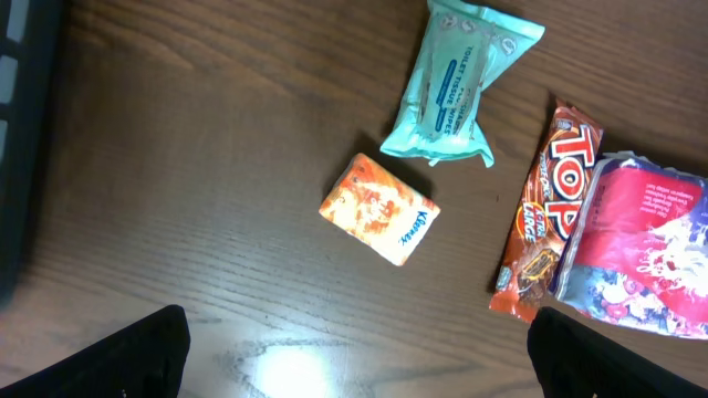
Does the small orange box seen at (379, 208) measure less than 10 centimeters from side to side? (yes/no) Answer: Yes.
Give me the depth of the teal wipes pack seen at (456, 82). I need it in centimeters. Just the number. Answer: 24.3
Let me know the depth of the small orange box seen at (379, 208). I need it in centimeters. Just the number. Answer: 25.6
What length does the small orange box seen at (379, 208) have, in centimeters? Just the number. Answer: 7.3
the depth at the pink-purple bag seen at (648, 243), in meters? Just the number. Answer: 0.252
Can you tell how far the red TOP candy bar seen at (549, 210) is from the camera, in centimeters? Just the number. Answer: 28.6
